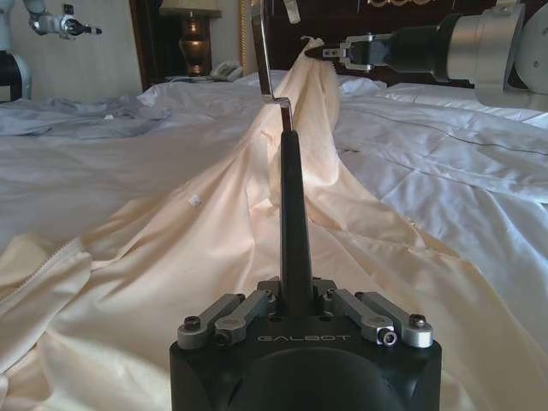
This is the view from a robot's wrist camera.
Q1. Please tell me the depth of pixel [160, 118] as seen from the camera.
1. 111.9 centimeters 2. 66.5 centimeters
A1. 1

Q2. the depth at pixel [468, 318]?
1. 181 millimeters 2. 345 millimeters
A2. 2

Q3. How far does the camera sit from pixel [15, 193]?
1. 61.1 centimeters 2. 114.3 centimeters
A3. 1

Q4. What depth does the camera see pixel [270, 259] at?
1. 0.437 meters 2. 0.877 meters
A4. 1

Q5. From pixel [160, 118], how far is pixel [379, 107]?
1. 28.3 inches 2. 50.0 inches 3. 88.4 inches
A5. 1

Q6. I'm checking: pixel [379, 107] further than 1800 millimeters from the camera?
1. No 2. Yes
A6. 1

